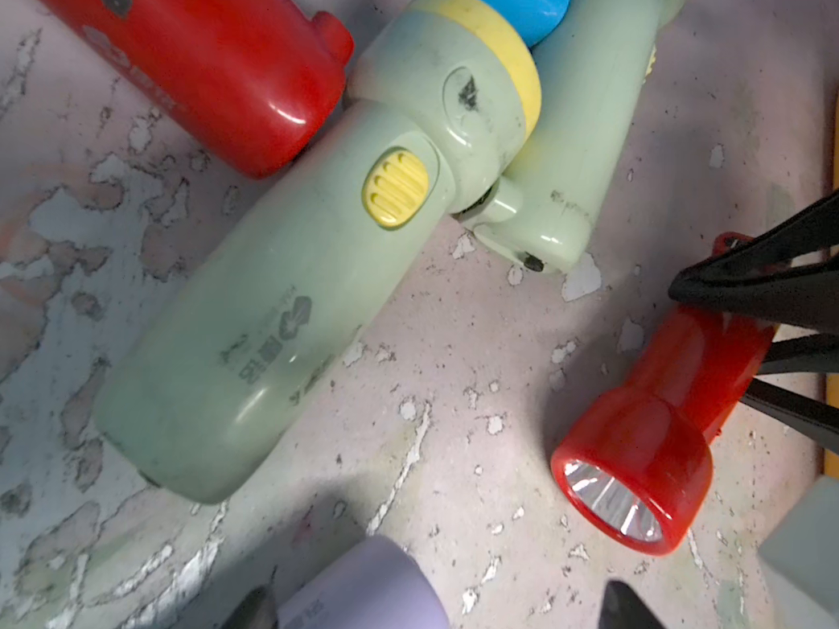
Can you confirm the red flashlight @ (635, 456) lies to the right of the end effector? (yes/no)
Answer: yes
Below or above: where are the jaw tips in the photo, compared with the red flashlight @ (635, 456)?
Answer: below
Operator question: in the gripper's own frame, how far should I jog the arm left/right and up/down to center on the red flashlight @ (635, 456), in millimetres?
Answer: 63 millimetres right, 36 millimetres down
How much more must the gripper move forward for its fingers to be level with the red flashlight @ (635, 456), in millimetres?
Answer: 68 millimetres
